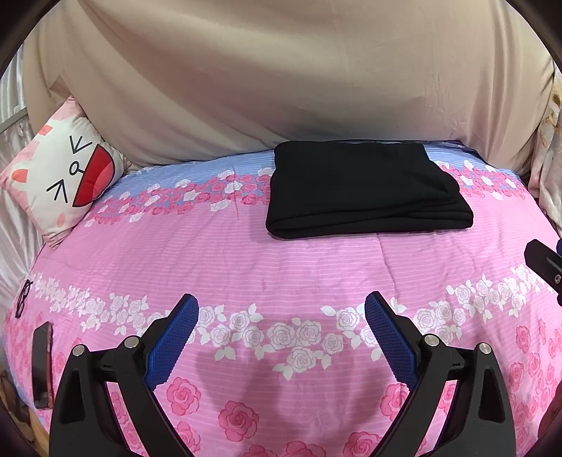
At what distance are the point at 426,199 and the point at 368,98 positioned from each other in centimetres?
20.9

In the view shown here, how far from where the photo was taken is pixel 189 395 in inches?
5.68

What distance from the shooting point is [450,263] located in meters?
0.209

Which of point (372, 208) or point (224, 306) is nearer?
point (224, 306)

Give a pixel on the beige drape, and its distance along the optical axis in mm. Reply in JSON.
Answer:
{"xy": [281, 70], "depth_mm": 275}

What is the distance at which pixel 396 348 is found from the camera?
7.4 cm

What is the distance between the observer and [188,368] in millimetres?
165

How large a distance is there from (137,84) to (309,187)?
43.5cm

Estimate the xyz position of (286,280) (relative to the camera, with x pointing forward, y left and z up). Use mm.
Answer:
(230, -6, -47)

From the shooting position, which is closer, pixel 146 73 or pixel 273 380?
pixel 273 380

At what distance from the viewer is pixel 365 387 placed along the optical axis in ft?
0.452

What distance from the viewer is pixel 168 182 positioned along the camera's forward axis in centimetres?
45.4

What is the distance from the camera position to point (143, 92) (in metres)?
0.322

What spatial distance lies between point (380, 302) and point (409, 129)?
0.433 m

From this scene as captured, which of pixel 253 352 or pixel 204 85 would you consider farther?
pixel 204 85

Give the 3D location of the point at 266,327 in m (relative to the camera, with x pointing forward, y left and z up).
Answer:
(0.193, 0.014, -0.086)

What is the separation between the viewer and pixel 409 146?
0.325m

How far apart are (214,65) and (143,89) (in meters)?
0.196
